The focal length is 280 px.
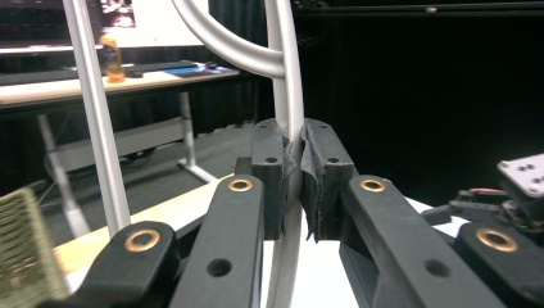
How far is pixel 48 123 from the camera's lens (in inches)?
52.34

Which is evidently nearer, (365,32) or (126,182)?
(365,32)

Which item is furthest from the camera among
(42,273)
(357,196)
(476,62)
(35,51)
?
(35,51)

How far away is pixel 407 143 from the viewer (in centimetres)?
101.1

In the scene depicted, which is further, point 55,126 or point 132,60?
point 132,60

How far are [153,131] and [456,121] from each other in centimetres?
160.1

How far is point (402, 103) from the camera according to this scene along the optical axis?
3.277 feet

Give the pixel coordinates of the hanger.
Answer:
[286, 77]

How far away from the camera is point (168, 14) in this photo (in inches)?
62.08

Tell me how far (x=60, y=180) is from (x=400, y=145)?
5.360 ft

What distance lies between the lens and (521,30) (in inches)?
28.96

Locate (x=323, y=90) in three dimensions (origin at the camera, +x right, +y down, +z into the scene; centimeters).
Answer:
(23.5, -29.0, 126.4)

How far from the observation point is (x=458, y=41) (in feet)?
2.750

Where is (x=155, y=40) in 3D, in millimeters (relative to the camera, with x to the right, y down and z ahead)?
(-663, -649, 1578)

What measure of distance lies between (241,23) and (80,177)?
1601mm

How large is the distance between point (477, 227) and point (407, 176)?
1072mm

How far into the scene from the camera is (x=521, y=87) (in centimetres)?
75.6

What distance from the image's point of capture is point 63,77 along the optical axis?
1196 millimetres
